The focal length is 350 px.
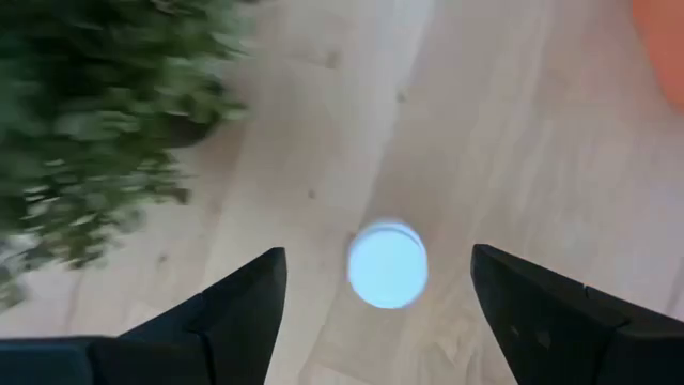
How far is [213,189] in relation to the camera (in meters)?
0.24

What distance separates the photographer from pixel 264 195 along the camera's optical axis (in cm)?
23.4

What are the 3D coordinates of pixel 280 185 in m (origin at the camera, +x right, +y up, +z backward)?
(-0.043, 0.007, -0.233)

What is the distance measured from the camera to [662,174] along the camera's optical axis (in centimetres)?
20.5

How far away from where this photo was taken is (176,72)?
0.331ft

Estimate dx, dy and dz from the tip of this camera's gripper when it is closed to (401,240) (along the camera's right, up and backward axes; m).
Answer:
(0.015, -0.001, -0.047)

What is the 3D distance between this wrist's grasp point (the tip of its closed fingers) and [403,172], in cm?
12.2

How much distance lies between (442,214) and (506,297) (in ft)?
0.45

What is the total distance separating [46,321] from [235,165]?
0.19 m

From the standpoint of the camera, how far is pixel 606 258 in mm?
209

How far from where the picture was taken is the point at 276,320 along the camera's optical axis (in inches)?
3.68

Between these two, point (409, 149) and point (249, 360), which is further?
point (409, 149)

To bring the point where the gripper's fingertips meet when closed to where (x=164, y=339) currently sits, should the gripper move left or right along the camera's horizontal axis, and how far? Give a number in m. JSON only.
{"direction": "left", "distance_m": 0.039}

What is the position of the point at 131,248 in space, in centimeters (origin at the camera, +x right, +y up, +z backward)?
(-15.2, -3.8, -24.6)

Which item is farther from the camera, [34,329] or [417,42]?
[34,329]

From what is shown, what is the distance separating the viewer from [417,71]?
8.70 inches

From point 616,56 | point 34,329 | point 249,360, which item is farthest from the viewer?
point 34,329

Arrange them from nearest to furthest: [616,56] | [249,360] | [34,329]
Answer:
[249,360], [616,56], [34,329]

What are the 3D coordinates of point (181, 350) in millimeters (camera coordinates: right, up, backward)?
(-24, -23, -51)

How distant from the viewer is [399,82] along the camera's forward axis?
8.76 inches

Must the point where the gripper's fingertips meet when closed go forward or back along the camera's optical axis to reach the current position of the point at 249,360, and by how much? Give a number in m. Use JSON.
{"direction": "back", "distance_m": 0.034}

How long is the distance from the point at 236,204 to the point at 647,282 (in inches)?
10.33

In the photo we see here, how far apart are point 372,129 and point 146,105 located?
5.75 inches

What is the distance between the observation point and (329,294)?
230mm

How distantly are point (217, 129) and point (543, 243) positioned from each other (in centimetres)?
22.5

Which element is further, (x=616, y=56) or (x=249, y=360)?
(x=616, y=56)

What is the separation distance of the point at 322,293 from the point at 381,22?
18.1 cm
